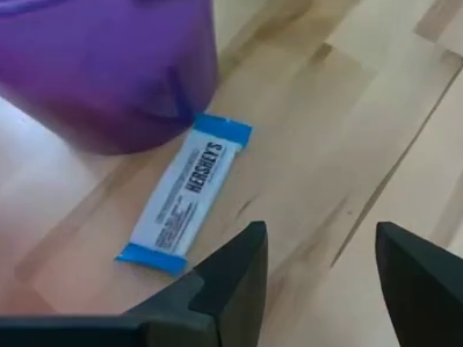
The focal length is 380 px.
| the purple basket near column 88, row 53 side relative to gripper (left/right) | left |
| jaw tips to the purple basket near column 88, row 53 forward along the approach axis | 4.8 centimeters |
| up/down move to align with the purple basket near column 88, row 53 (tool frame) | 4.9 centimeters up |
